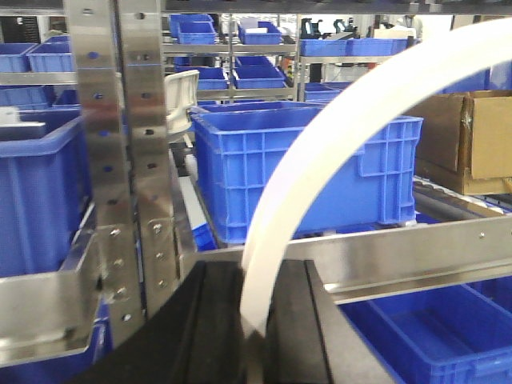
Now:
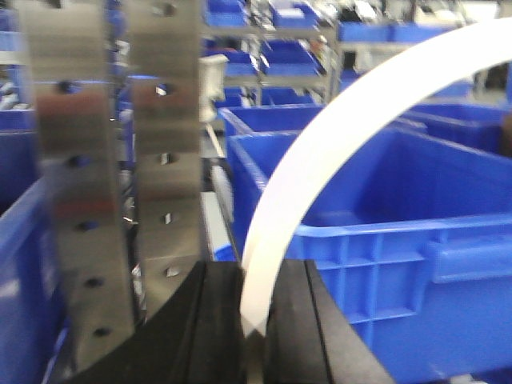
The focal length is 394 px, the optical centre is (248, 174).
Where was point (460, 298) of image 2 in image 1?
hidden
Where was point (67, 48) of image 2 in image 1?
[102, 48]
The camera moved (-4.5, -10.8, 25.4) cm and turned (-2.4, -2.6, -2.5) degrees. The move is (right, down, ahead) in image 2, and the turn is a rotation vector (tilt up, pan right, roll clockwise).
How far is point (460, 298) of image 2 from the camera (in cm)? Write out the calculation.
Match in image 1: hidden, so can't triangulate
Depth by eye ≈ 32.5 cm
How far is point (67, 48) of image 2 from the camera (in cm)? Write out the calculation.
Match in image 1: (102, 48)
Lens distortion: small
With the camera's turn undone = (102, 48) rotated by (2.4, 2.6, 2.5) degrees = (126, 26)
Disparity in x = 126 − 67 = 59 px
Pixels from centre = 126 − 248 = -122 px
Depth = (focal length × move right − pixels from centre × move ahead) / disparity = (394 × (-4.5) − (-122) × 25.4) / 59 = (-1773 − (-3098.8)) / 59 = 1325.8 / 59 = 22.5 cm
